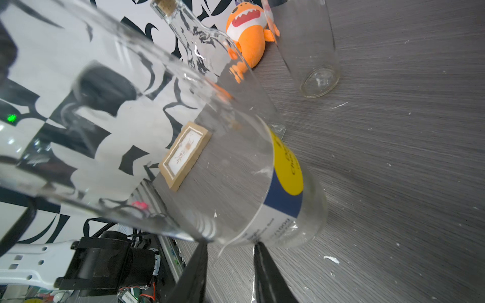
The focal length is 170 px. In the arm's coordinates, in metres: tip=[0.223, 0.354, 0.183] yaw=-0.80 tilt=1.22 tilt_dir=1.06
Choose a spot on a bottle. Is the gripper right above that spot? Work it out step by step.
Bottle: at (214, 57)
Spot straight below the gripper: (321, 273)
Offset right in the picture ≈ -0.013 m
Offset up in the picture ≈ 0.189 m
Picture right, in the arm's axes = (cos(yaw), sin(yaw)) = (cos(-0.80), sin(-0.80)) = (0.697, -0.717)
Picture up, in the arm's axes = (-sin(yaw), cos(yaw)) = (0.717, 0.697)
Move = offset right × picture right + offset up × picture up = -0.013 × (0.697, -0.717) + 0.189 × (0.717, 0.697) = (0.126, 0.141) m
Target = tip + move = (0.223, 0.354) + (0.126, 0.141) = (0.349, 0.495) m
Length of the move = √(0.126² + 0.141²) = 0.189 m
Lined up (within 0.02 m)? 0.189 ≥ 0.02, so no
